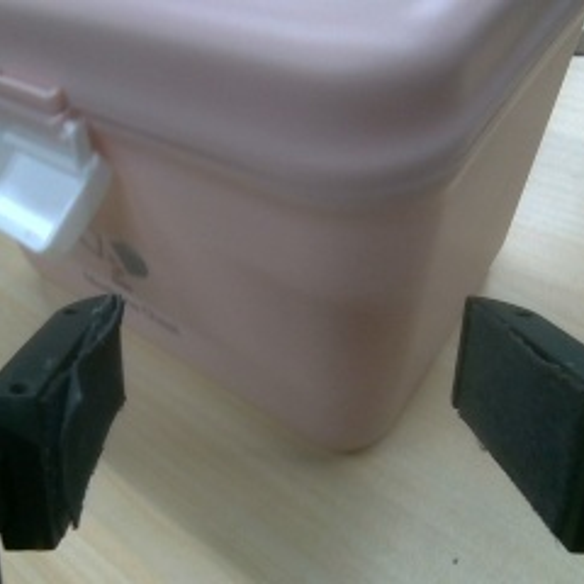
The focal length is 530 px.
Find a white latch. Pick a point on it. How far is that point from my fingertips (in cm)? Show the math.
Where the fingertips would meet: pixel (281, 332), depth ≈ 11.2 cm
White latch: pixel (35, 188), depth ≈ 15.6 cm
Ahead = object depth - fingertip depth = 15.6 - 11.2 = 4.4 cm
Right of the fingertips ≈ -6.9 cm
Down from the fingertips ≈ -3.9 cm
Distance = sqrt(ahead^2 + right^2 + down^2) = sqrt(4.4^2 + (-6.9)^2 + (-3.9)^2) = 9.1 cm
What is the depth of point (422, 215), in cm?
11.4
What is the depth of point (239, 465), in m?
0.201
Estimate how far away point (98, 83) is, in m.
0.132
